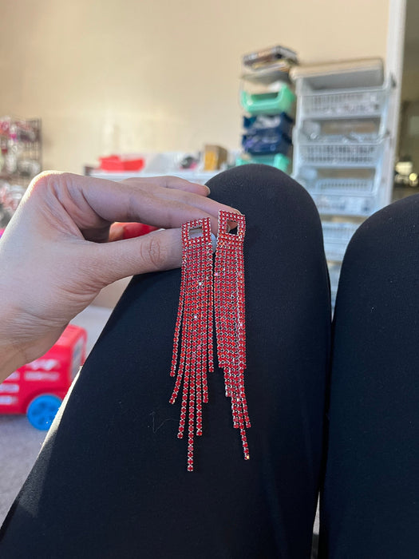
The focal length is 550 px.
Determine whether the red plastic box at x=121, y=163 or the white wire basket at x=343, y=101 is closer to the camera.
The white wire basket, it seems.
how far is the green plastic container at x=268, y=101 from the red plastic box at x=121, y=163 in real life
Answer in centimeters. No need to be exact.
About 77 centimeters apart.
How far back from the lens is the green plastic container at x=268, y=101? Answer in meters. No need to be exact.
The green plastic container at x=268, y=101 sits about 2.11 meters away.
